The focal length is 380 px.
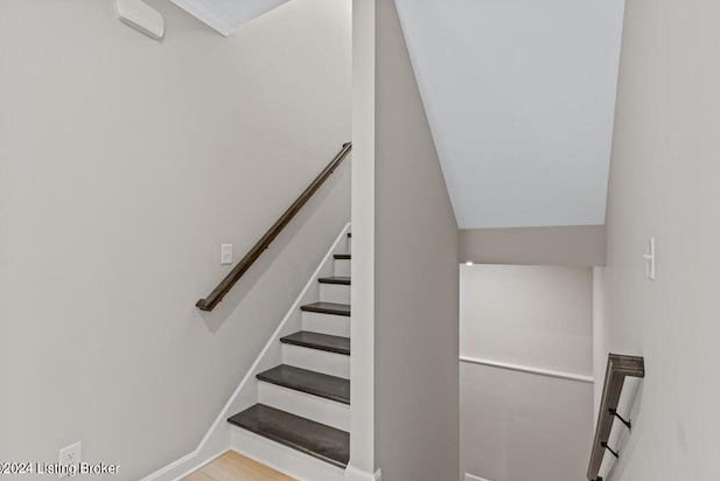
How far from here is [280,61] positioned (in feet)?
8.61

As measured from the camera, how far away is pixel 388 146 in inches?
70.5

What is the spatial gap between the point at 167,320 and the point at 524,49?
2190mm

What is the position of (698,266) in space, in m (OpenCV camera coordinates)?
(0.63, 0.05, 0.69)

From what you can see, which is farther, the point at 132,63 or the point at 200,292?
the point at 200,292

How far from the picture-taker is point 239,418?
2.16 m

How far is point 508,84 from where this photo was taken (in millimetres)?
1964

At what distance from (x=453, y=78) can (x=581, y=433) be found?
386 cm

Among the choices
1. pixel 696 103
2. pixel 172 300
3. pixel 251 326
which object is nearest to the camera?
pixel 696 103

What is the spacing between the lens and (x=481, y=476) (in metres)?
4.41

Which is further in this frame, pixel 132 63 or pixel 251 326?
pixel 251 326

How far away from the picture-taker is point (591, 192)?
226 cm

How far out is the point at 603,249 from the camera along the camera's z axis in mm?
2390

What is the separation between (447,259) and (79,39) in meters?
2.26

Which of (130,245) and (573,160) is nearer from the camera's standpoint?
(130,245)

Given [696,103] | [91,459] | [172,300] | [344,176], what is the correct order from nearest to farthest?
[696,103] → [91,459] → [172,300] → [344,176]

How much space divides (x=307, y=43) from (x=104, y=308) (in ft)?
7.70

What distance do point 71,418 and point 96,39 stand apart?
1.53 metres

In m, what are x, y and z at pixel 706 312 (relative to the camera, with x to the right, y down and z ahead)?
(0.60, 0.12, 0.65)

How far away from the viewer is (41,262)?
55.5 inches

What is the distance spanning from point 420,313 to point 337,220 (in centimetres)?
141

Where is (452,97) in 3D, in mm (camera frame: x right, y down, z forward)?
(526, -814, 2140)

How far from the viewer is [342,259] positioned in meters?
3.19
